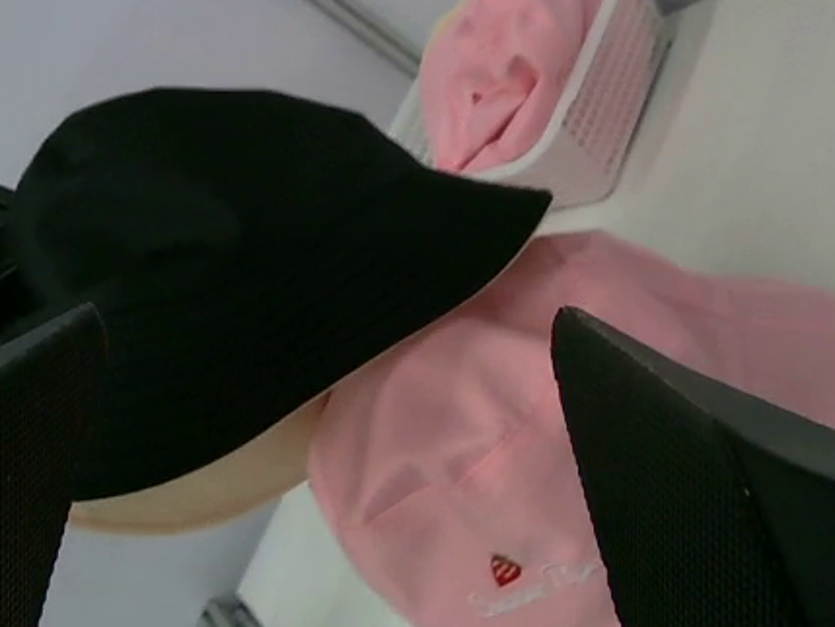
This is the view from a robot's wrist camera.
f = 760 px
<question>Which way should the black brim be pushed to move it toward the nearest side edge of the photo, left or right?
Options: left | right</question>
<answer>left</answer>
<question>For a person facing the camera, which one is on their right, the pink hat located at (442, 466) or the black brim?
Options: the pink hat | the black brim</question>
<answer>the black brim</answer>
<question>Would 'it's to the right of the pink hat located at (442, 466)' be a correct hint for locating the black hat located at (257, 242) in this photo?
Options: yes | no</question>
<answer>no</answer>
